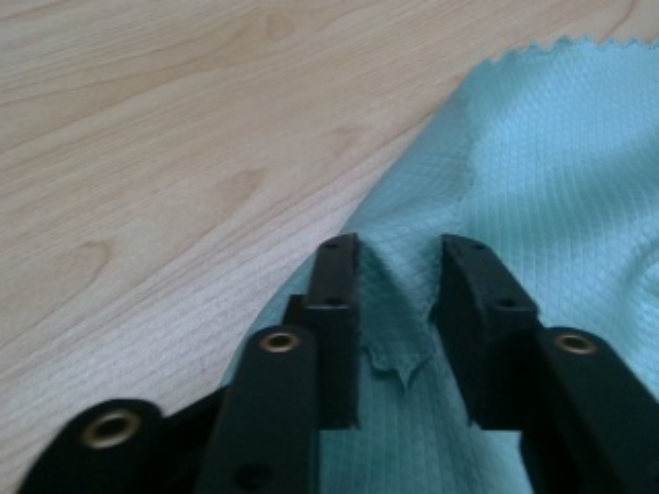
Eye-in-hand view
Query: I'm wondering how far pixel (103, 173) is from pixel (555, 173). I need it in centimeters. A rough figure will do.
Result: 14 centimeters
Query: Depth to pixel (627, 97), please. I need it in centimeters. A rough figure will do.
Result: 16 centimeters
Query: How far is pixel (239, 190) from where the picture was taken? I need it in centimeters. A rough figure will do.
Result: 14 centimeters
